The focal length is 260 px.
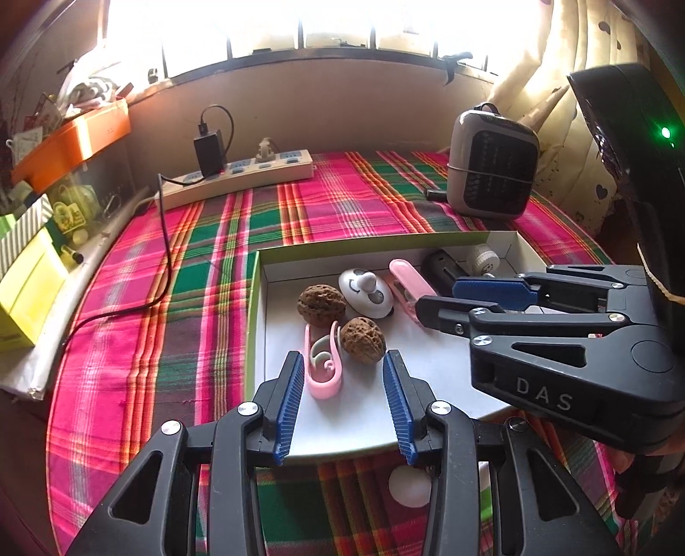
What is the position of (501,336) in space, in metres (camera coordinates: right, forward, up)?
(0.055, 0.079, -0.016)

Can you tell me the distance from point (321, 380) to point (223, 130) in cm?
50.4

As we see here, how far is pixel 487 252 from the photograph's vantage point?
0.201 metres

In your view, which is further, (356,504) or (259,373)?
(259,373)

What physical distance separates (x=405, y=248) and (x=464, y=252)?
0.060 metres

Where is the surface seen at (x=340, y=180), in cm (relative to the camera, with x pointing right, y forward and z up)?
(-0.4, 36.3, 16.2)

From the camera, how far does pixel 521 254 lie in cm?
21.2

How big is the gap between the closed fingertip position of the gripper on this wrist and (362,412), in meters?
0.040

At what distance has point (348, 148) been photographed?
486 mm

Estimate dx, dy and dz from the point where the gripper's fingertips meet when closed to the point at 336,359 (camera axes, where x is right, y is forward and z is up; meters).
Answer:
(-0.003, 0.017, -0.004)

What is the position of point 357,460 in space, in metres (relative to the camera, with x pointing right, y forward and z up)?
(0.008, 0.125, -0.094)

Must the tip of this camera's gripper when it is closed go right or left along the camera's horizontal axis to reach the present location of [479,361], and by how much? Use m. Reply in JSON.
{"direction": "right", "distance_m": 0.045}

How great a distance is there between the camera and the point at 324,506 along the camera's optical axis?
0.106 m

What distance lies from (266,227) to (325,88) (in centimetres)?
34.4

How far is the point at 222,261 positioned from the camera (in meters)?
0.237

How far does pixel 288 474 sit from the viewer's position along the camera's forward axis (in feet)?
0.388

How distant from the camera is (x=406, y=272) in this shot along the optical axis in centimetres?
18.7

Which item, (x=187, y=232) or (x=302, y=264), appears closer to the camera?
(x=302, y=264)

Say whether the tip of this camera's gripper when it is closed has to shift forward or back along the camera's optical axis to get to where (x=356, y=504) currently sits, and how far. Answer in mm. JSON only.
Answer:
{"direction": "back", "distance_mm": 24}

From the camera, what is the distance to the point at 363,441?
13.1 cm

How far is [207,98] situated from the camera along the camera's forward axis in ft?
1.167

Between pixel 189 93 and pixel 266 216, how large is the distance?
0.362 m

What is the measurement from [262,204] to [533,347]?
321 mm

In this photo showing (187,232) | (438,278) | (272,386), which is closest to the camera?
(272,386)

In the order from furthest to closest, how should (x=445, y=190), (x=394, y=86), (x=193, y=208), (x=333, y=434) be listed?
1. (x=394, y=86)
2. (x=445, y=190)
3. (x=193, y=208)
4. (x=333, y=434)

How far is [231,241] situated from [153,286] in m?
0.097

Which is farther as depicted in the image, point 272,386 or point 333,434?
point 333,434
